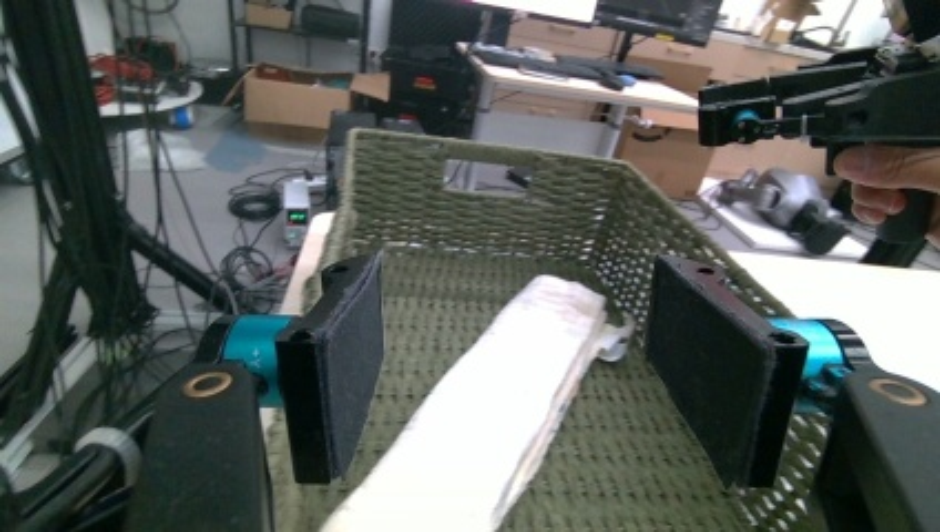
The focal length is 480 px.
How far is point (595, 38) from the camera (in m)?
2.446
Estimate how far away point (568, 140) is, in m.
2.096
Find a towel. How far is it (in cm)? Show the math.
Location: (499, 408)
Opposite edges: (433, 391), (535, 472)
Apparent size = √((535 − 433)² + (472 − 391)²) = 130 px
True size ≈ 7.6 cm
Depth = focal length × true size ÷ apparent size = 480 × 7.6 ÷ 130 = 28.1 cm
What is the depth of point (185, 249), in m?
1.583
